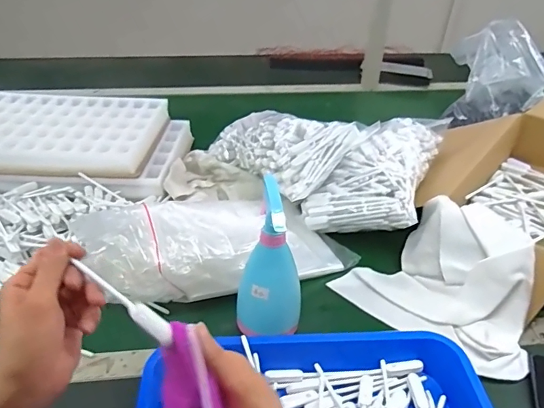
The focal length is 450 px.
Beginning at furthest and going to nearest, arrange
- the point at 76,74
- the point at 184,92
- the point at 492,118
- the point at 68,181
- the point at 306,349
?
the point at 76,74, the point at 184,92, the point at 492,118, the point at 68,181, the point at 306,349

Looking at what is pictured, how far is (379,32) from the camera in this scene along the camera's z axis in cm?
135.3

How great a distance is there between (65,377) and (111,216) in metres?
0.276

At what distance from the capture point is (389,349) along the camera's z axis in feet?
1.753

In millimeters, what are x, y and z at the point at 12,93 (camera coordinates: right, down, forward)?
(-537, -226, 939)

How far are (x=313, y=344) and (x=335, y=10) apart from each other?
210.8 cm

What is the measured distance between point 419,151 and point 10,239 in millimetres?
653

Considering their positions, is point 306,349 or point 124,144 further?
point 124,144

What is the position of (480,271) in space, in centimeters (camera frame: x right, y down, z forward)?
(28.2, 9.2, 60.8)

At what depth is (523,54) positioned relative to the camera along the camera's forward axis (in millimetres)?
871

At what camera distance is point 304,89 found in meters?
1.262

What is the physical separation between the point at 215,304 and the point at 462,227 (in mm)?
365

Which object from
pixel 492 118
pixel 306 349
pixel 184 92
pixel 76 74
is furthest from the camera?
pixel 76 74

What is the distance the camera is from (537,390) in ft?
1.693

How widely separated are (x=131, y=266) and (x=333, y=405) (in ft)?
1.005

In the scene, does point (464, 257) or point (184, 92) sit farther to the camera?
point (184, 92)

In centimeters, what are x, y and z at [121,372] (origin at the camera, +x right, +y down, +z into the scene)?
(-18.1, 20.3, 52.8)

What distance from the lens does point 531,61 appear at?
87.3cm

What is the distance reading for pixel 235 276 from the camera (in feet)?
1.995

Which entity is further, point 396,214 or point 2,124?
point 2,124

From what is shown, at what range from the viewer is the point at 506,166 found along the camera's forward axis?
32.54 inches

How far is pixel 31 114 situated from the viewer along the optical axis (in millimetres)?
886

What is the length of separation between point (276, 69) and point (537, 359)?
3.633 ft
